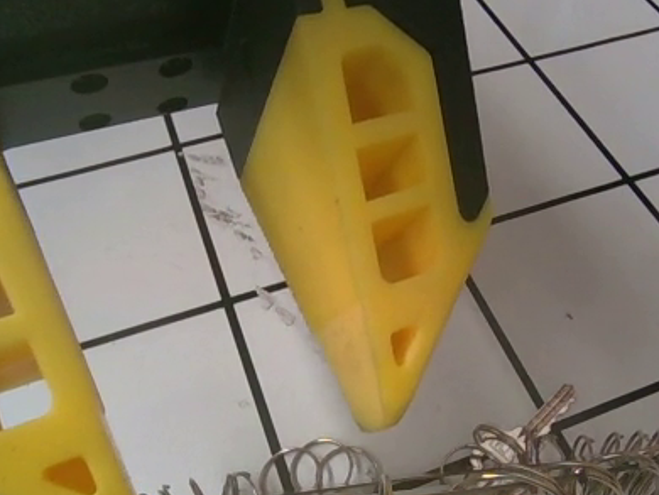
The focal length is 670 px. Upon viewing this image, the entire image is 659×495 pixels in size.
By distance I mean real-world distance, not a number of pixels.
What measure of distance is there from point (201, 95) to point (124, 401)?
154 millimetres

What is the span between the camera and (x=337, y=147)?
0.315 feet

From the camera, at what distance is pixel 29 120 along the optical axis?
0.422 feet

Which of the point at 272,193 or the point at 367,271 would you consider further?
the point at 272,193

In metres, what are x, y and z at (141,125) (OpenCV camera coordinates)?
(-0.096, -0.061, 0.354)

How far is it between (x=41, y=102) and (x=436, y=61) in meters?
0.07

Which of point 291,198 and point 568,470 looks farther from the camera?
point 568,470

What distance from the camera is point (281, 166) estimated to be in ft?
0.38

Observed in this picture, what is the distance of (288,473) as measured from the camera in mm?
235

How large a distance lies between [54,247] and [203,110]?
0.11m

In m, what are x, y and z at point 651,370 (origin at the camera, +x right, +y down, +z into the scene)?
(0.129, 0.049, 0.255)

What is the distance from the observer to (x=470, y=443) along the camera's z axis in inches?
9.43

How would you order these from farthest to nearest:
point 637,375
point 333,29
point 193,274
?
point 193,274 → point 637,375 → point 333,29

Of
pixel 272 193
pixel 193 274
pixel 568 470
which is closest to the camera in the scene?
pixel 272 193

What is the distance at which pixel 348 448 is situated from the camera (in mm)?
240

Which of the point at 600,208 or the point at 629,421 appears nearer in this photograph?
the point at 629,421

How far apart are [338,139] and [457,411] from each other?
0.18 metres

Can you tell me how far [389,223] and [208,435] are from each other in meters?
0.17

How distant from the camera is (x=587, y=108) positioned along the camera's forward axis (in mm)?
352

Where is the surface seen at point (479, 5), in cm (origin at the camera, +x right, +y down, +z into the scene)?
(9.1, -14.7, 41.2)

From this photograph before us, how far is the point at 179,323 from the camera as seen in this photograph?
0.28m

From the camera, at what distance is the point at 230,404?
0.25m
